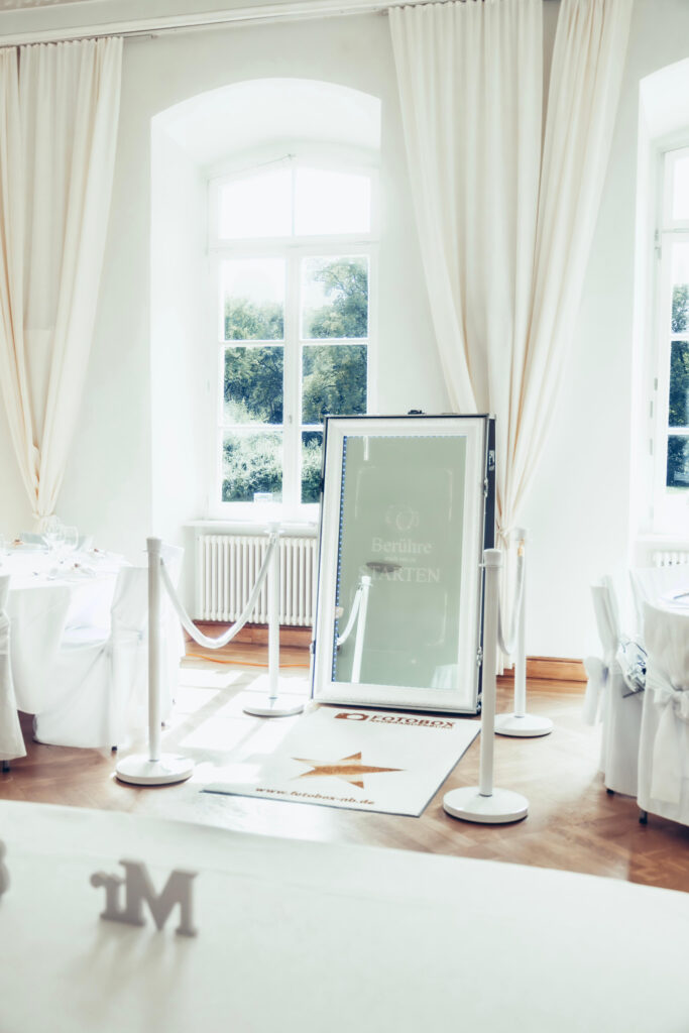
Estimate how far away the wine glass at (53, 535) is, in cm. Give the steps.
Edges: (52, 514), (52, 551)
Physical size ≈ 17.6 cm
Apparent size = 551 − 514 = 37 px
Focal length ≈ 910 px
Distance = focal length × physical size / apparent size = 910 × 17.6 / 37 = 432.9 cm
